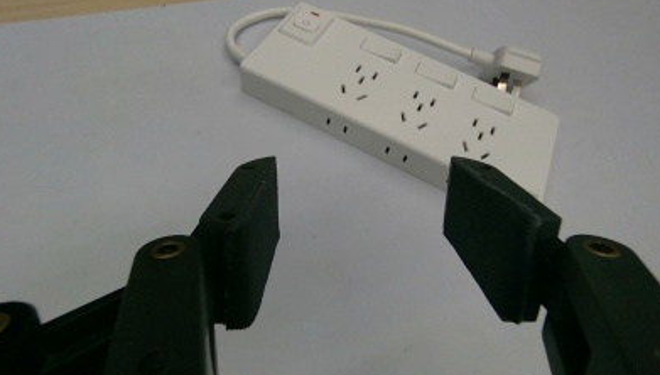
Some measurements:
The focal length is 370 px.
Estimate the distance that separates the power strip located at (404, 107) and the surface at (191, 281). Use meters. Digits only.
0.207

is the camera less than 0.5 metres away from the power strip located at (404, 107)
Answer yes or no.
yes

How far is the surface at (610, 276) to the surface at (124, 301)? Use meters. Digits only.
0.083

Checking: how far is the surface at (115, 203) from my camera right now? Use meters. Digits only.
0.216

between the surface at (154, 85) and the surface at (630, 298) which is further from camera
surface at (154, 85)

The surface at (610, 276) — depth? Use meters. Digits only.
0.064

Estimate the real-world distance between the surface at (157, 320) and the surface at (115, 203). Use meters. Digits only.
0.188

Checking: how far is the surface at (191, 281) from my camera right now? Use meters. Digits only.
0.064

